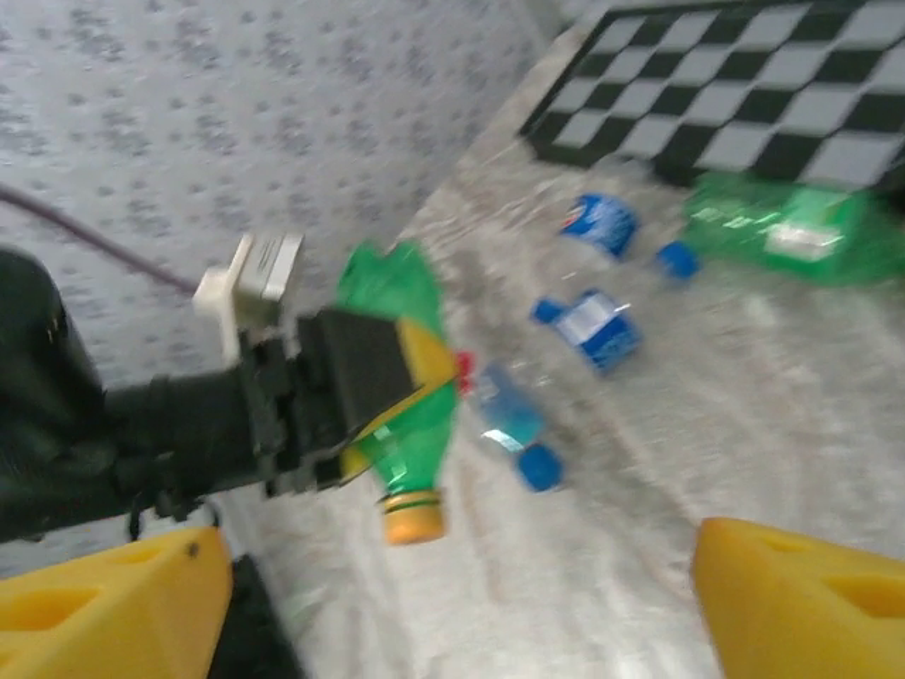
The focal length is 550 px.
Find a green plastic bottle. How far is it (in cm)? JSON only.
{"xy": [830, 236], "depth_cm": 33.3}
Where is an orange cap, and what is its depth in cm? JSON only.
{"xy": [413, 519], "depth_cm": 25.4}
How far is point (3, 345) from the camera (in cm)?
16.1
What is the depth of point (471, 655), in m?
0.395
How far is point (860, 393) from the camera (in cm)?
33.2
